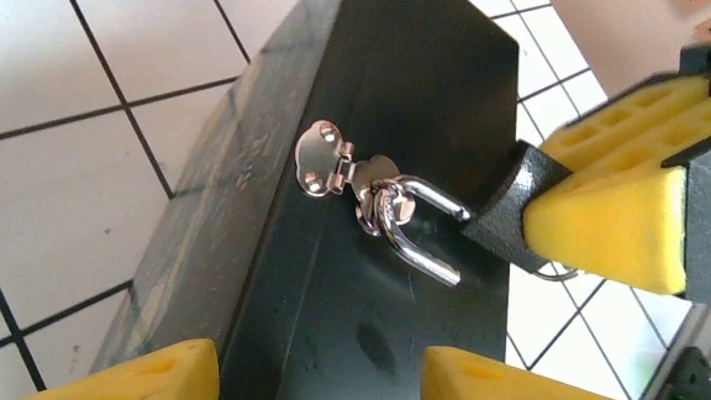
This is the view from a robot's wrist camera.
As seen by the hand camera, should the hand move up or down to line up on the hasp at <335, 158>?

up

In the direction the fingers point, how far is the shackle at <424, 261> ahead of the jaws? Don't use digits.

three centimetres

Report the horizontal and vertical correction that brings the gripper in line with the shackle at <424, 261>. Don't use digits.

right by three centimetres and up by zero centimetres

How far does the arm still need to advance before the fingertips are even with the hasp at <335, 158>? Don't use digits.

five centimetres

